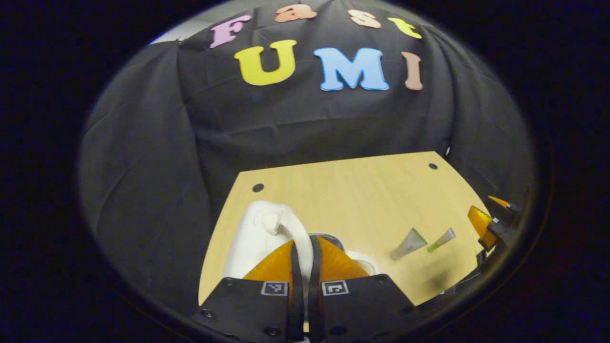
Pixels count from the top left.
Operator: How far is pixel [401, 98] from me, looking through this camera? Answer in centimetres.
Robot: ~74.8 cm
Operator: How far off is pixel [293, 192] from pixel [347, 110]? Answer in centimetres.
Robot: ~65.0 cm
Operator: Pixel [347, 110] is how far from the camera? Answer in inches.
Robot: ~33.1 in
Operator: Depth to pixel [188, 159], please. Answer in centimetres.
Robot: ~93.1 cm
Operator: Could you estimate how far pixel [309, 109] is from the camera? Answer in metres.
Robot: ~0.859 m
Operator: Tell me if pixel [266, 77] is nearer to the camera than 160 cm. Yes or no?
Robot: Yes
